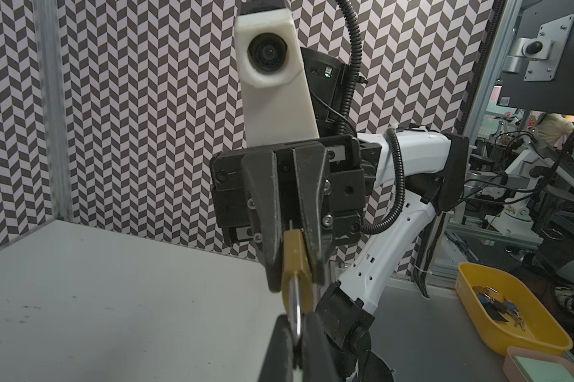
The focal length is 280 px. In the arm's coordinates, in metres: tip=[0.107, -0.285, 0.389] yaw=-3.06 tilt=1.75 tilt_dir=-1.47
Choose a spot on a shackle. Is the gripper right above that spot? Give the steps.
Shackle: at (295, 308)
Spot straight below the gripper: (288, 333)
Error right in the picture: about 0.001 m
Error up in the picture: about -0.001 m
Picture right, in the arm's axes = (cos(yaw), sin(yaw)) = (cos(-3.06), sin(-3.06)) = (-0.997, -0.082)
Picture up, in the arm's axes = (-sin(yaw), cos(yaw)) = (0.082, -0.997)
Move = error right * picture right + error up * picture up = 0.001 * (-0.997, -0.082) + (-0.001) * (0.082, -0.997) = (-0.001, 0.001) m
New position = tip + move = (0.107, -0.285) + (-0.001, 0.001) = (0.106, -0.284) m
Distance to move = sqrt((-0.001)^2 + 0.001^2) = 0.001 m
Lined up (within 0.02 m)? 0.001 < 0.02, so yes
